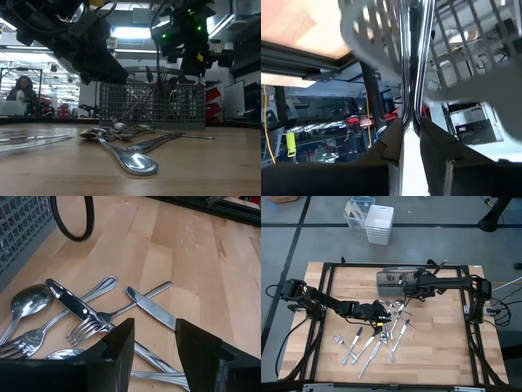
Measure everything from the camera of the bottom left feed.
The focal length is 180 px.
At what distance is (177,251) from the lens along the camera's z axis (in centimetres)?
33.7

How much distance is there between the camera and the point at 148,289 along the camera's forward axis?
26.5cm

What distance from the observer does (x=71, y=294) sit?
0.742ft

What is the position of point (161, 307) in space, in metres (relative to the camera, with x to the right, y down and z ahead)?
(0.043, 0.019, 0.243)

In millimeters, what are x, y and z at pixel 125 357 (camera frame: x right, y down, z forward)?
(-2, 27, 76)

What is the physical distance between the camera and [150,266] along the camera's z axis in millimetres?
299

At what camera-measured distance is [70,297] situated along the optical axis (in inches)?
8.75

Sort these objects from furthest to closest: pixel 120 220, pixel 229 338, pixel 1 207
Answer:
pixel 120 220 → pixel 229 338 → pixel 1 207

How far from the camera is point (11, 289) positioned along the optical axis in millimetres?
227

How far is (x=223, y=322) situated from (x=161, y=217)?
281mm

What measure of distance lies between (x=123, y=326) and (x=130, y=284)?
0.177 metres

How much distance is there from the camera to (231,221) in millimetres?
463

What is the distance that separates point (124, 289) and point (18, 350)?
145mm

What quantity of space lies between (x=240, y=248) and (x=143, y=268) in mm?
248

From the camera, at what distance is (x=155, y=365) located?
0.624 feet

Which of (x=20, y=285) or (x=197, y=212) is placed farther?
(x=197, y=212)

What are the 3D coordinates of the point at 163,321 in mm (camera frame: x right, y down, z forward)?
(44, 35, 230)

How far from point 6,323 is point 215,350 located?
0.219 metres

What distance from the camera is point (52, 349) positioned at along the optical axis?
0.619 feet

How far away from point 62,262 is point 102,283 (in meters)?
0.074

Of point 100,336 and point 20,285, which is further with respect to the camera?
point 20,285

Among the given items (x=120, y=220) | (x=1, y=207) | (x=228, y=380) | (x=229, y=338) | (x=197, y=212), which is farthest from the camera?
(x=197, y=212)

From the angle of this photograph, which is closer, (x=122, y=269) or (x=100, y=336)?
(x=100, y=336)
